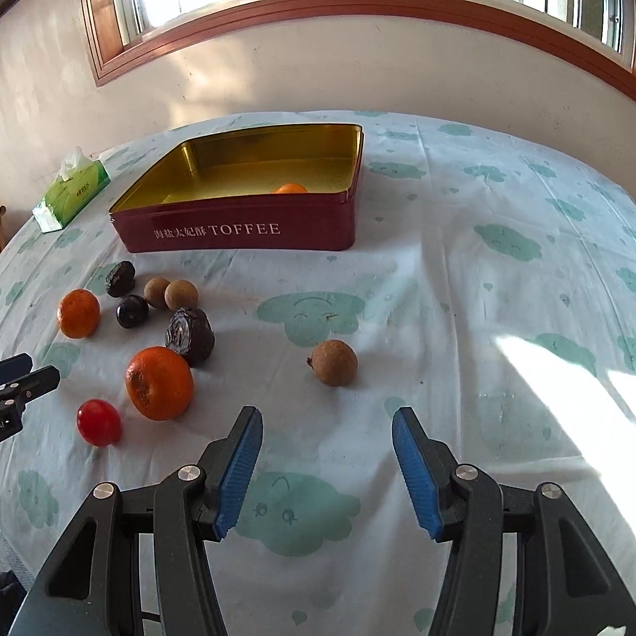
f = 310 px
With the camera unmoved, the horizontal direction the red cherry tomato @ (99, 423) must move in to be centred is right.
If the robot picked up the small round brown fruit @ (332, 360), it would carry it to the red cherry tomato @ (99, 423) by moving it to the left in the frame.
